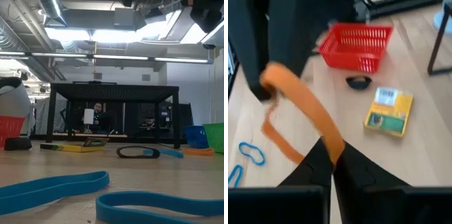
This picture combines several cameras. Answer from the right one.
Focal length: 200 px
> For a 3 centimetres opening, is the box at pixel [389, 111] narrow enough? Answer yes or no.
No
